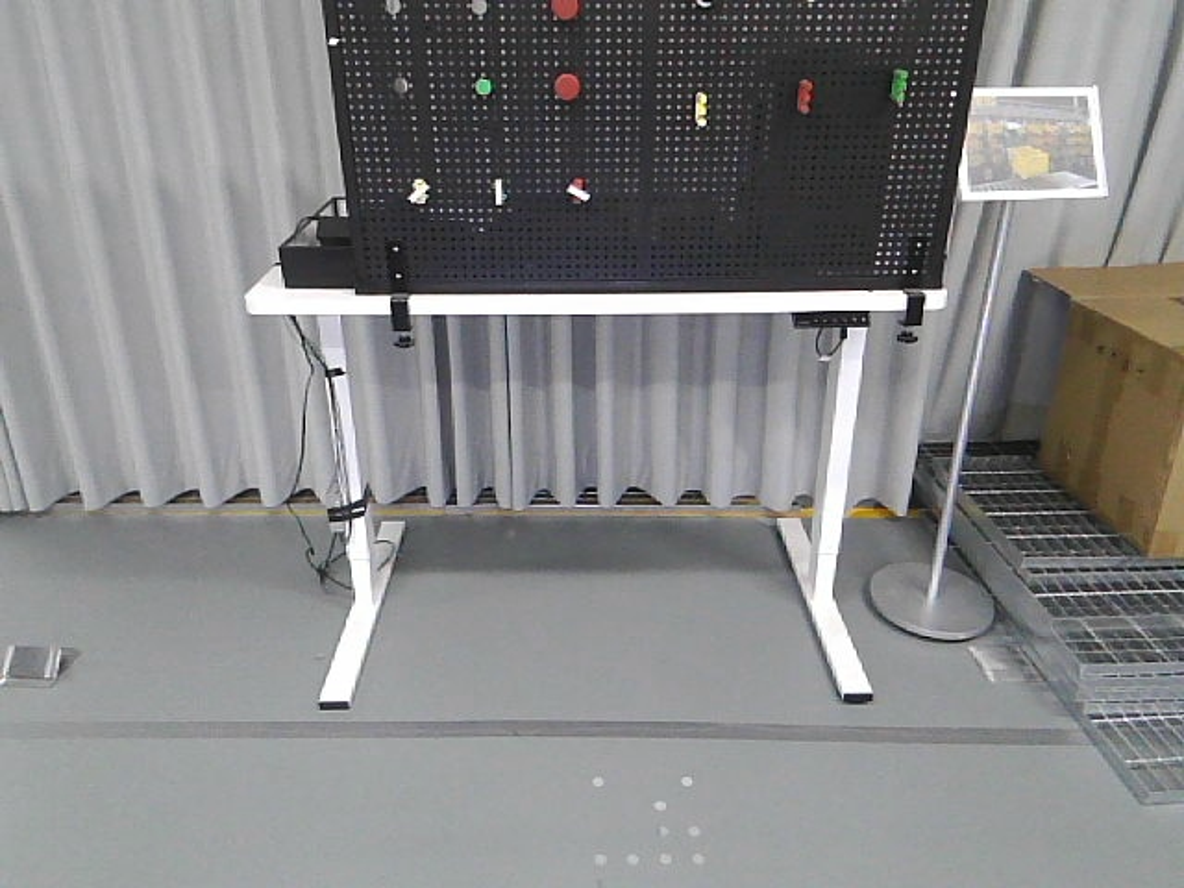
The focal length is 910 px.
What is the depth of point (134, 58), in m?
2.050
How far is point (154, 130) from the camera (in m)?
2.107
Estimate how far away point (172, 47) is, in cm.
208.8
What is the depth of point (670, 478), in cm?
243.9
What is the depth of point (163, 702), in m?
1.881
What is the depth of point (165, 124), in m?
2.145
